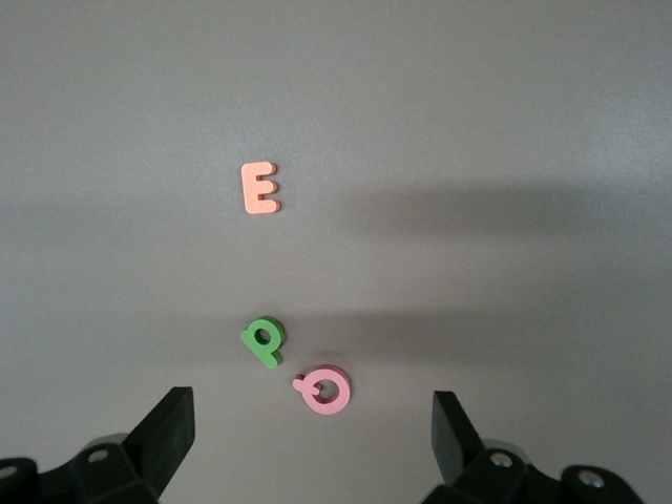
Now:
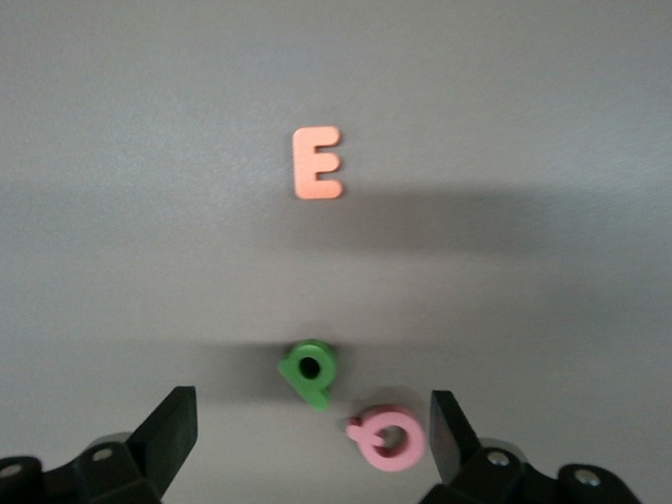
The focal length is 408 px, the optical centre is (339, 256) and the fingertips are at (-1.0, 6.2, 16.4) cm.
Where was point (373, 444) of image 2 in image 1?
[312, 394]
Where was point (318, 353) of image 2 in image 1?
[269, 325]
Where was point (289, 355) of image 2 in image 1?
[247, 327]
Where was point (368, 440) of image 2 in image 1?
[308, 390]
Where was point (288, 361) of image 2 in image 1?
[247, 332]
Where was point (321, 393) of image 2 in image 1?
[272, 355]
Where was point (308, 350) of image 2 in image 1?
[261, 323]
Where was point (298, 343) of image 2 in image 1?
[254, 318]
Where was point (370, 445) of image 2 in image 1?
[310, 395]
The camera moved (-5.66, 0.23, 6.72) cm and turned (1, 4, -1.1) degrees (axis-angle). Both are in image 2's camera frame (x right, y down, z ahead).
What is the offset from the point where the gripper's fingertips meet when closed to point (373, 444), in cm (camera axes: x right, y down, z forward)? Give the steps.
Same point in image 1: (312, 394)
Lens distortion: small
Corrected for the turn = (312, 394) rotated by (-1, -4, 1.1) degrees = (280, 402)
Disparity in x = 280 - 373 = -93 px
Pixels from centre = 280 - 339 = -59 px
Depth = (focal length * move right - pixels from centre * move ahead) / disparity = (408 * (-5.66) - (-59) * 6.72) / (-93) = (-2309.28 - (-396.48)) / (-93) = -1912.8 / (-93) = 20.6 cm
Right of the camera = (x - centre x) * depth / focal length = (373 - 339) * 20.6 / 408 = 1.7 cm
Down from the camera = (y - centre y) * depth / focal length = (444 - 256) * 20.6 / 408 = 9.5 cm
Offset = (right, down, depth) - fingertips = (1.7, 9.5, 20.6) - (-1.0, 6.2, 16.4) = (2.7, 3.3, 4.2) cm
Would closing now pinch that exact spot? no
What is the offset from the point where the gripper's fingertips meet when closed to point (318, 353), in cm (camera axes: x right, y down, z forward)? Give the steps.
Same point in image 1: (269, 325)
Lens distortion: small
Corrected for the turn = (269, 325) rotated by (-1, -4, 1.1) degrees = (238, 332)
Disparity in x = 238 - 318 = -80 px
Pixels from centre = 238 - 339 = -101 px
Depth = (focal length * move right - pixels from centre * move ahead) / disparity = (408 * (-5.66) - (-101) * 6.72) / (-80) = (-2309.28 - (-678.72)) / (-80) = -1630.56 / (-80) = 20.4 cm
Right of the camera = (x - centre x) * depth / focal length = (318 - 339) * 20.4 / 408 = -1.1 cm
Down from the camera = (y - centre y) * depth / focal length = (353 - 256) * 20.4 / 408 = 4.8 cm
Offset = (right, down, depth) - fingertips = (-1.1, 4.8, 20.4) - (-1.0, 6.2, 16.4) = (-0.1, -1.4, 4.0) cm
Would closing now pinch that exact spot? no
